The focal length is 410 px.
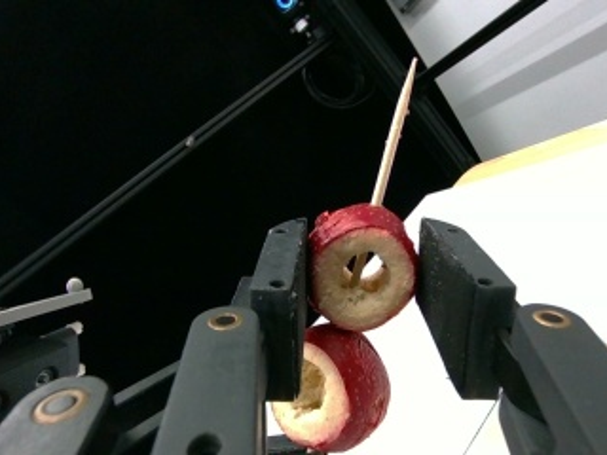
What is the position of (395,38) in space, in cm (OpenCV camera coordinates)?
(28.4, -58.2, 125.0)

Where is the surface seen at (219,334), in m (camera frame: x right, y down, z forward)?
(-0.013, 0.017, 0.065)

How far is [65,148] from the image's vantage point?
1090mm

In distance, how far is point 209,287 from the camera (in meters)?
1.212

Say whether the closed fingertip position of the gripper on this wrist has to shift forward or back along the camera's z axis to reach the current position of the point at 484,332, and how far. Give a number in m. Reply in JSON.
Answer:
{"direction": "back", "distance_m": 0.039}

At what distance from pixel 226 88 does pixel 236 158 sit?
0.690 ft

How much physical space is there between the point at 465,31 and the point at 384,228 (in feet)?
5.037

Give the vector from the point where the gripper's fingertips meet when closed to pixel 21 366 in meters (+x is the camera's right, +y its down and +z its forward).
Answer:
(-0.115, 0.043, 0.039)

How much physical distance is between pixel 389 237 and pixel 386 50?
4.314 ft

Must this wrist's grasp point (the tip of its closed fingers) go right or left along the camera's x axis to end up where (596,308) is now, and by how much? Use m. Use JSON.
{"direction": "right", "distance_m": 0.155}

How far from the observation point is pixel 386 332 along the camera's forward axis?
1.258 ft

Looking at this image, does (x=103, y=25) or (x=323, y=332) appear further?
(x=103, y=25)

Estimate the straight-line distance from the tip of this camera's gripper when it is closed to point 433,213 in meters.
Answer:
0.462

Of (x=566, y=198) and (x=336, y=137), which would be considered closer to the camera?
(x=566, y=198)

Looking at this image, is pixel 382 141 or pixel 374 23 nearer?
pixel 374 23

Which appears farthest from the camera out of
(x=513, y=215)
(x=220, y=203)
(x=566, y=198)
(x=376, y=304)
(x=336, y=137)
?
(x=336, y=137)

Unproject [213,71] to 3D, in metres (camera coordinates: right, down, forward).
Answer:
(-0.263, -0.460, 1.227)

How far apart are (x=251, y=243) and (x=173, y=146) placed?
354 millimetres

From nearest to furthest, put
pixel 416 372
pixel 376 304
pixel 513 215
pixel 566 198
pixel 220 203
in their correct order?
pixel 376 304 → pixel 416 372 → pixel 566 198 → pixel 513 215 → pixel 220 203

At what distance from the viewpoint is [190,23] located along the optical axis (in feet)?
3.952

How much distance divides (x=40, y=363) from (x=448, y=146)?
1.349 metres

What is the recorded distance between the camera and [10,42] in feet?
3.443

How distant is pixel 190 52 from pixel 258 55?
204 millimetres

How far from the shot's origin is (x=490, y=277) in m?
0.072

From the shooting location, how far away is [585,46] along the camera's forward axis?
1.183 meters

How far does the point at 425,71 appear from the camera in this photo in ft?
4.100

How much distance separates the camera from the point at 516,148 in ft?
4.957
